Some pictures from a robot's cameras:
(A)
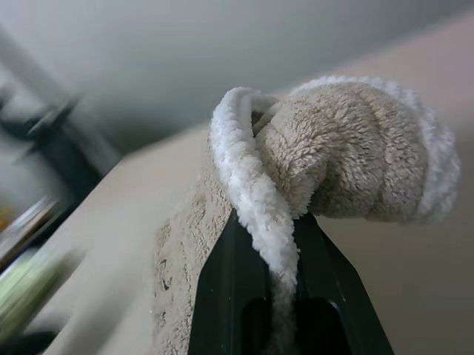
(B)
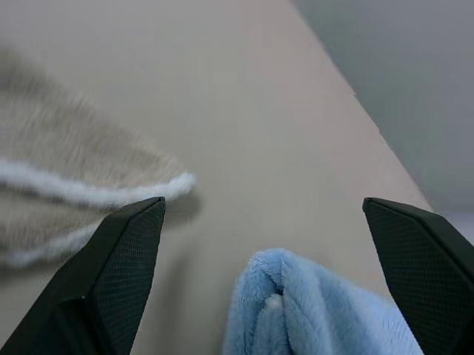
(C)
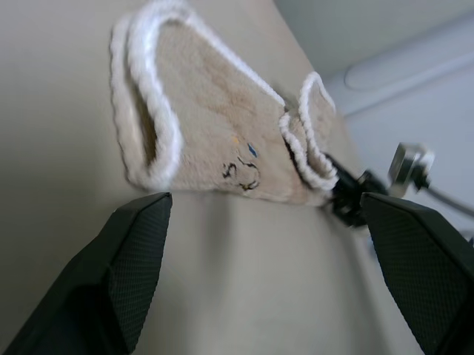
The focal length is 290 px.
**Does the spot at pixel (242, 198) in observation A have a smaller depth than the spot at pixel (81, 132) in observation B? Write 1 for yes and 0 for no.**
1

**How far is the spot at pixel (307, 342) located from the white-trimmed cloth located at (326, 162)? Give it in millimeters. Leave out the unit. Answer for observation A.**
42

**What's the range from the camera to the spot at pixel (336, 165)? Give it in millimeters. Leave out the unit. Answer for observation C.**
322

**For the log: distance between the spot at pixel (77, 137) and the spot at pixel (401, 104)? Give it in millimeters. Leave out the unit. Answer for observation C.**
999

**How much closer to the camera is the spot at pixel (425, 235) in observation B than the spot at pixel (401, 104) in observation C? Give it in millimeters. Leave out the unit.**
828

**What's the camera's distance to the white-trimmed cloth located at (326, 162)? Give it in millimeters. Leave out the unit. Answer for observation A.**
75

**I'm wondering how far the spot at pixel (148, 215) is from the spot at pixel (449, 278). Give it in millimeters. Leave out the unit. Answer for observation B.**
77

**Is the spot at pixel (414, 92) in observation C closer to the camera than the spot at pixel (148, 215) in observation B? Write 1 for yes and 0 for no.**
0

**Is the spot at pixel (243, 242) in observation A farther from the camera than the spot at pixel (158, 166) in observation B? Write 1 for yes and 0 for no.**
0

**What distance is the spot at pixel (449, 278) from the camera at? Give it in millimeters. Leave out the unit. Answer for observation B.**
63

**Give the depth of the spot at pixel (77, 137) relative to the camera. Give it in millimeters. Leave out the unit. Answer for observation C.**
103

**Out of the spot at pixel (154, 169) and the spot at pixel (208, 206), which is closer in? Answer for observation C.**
spot at pixel (154, 169)

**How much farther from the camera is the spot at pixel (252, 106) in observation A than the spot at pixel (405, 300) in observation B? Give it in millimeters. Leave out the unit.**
27

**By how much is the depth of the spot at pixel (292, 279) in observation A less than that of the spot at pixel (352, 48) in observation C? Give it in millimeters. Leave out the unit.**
820

